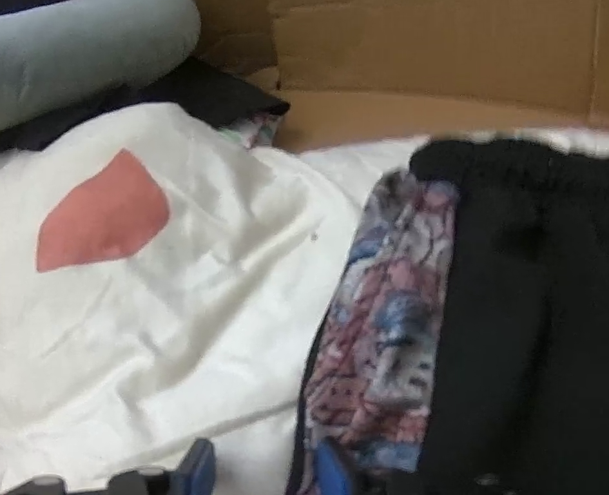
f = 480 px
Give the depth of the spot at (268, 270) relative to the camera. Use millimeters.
219 millimeters
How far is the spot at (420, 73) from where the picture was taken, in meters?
0.390 meters
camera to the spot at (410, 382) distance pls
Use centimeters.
13.9 centimeters
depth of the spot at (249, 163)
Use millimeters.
261 millimeters
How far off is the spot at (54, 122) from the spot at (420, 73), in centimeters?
29.2 centimeters
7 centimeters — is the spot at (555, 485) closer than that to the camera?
nope
